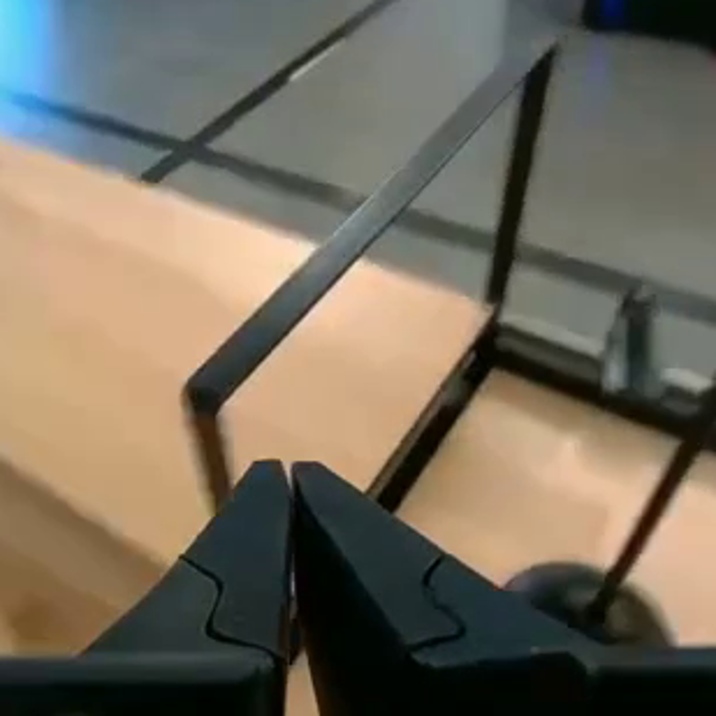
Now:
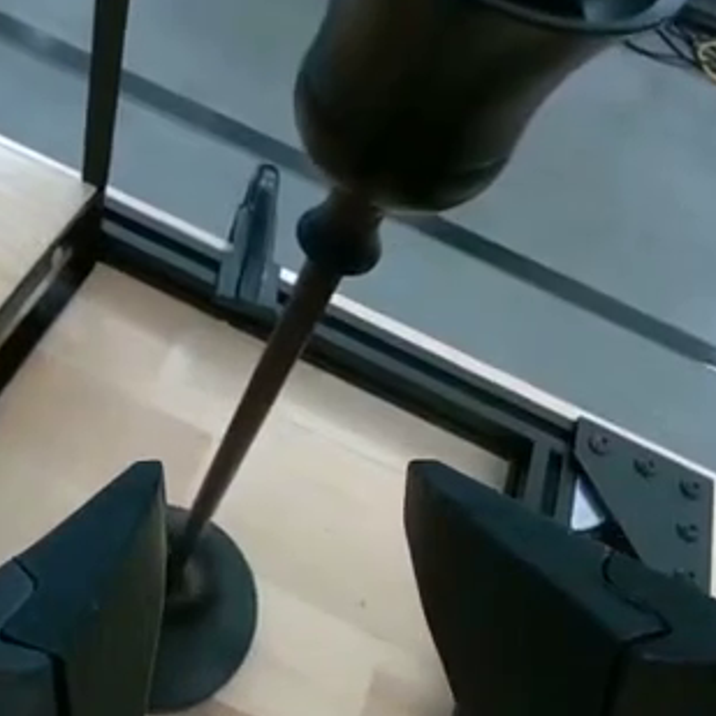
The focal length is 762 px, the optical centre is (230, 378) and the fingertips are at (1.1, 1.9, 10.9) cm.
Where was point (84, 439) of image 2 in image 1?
[502, 509]
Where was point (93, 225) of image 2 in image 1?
[491, 338]
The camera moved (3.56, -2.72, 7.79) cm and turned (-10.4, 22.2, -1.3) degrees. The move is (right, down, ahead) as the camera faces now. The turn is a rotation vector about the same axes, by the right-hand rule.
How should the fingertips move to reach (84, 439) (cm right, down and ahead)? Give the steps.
In image 1: (502, 509)
Lens distortion: small
Corrected for the turn = (502, 509) rotated by (10.4, -22.2, 1.3) degrees = (192, 367)
Shift in x = 192 - 84 = 108 px
Pixels from centre = 192 - 230 = -38 px
Depth = (focal length × move right - pixels from centre × move ahead) / shift = (762 × 3.56 - (-38) × 7.79) / 108 = (2712.72 - (-296.02)) / 108 = 3008.74 / 108 = 27.9 cm
Right of the camera = (x - centre x) × depth / focal length = (84 - 230) × 27.9 / 762 = -5.3 cm
Down from the camera = (y - centre y) × depth / focal length = (439 - 378) × 27.9 / 762 = 2.2 cm
From the fingertips = (right, down, depth) - fingertips = (-5.3, 2.2, 27.9) - (1.1, 1.9, 10.9) = (-6.4, 0.3, 17.0) cm
Between the fingers? no
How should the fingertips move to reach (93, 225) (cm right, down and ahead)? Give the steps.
In image 1: (491, 338)
Lens distortion: small
Corrected for the turn = (491, 338) rotated by (10.4, -22.2, 1.3) degrees = (190, 203)
Shift in x = 190 - 93 = 97 px
Pixels from centre = 190 - 230 = -40 px
Depth = (focal length × move right - pixels from centre × move ahead) / shift = (762 × 3.56 - (-40) × 7.79) / 97 = (2712.72 - (-311.6)) / 97 = 3024.32 / 97 = 31.2 cm
Right of the camera = (x - centre x) × depth / focal length = (93 - 230) × 31.2 / 762 = -5.6 cm
Down from the camera = (y - centre y) × depth / focal length = (225 - 378) × 31.2 / 762 = -6.3 cm
From the fingertips = (right, down, depth) - fingertips = (-5.6, -6.3, 31.2) - (1.1, 1.9, 10.9) = (-6.7, -8.2, 20.3) cm
Between the fingers? no
